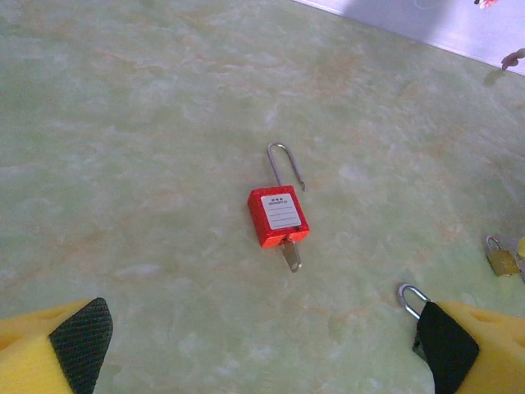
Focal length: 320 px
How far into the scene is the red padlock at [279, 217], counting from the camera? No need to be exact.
approximately 10in
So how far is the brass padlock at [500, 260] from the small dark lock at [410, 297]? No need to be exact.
approximately 5in
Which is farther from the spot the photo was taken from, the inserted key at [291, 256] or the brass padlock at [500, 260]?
the brass padlock
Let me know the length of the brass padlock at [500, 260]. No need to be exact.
approximately 2in
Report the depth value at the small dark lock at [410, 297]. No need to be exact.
approximately 11in
